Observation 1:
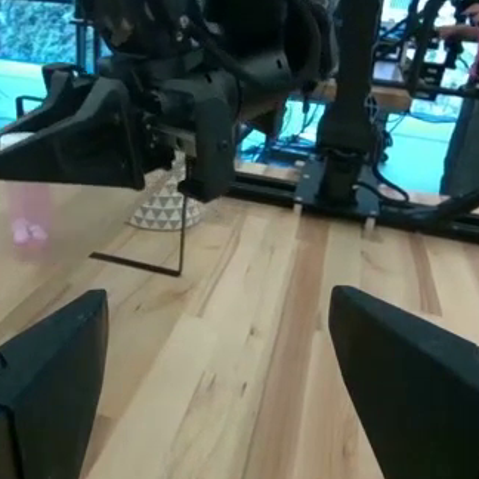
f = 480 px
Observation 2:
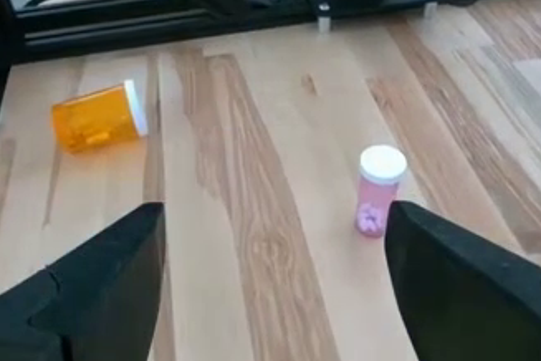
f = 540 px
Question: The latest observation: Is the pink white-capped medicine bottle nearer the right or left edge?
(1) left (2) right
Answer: (2) right

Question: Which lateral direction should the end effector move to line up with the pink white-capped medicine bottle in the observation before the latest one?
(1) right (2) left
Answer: (2) left

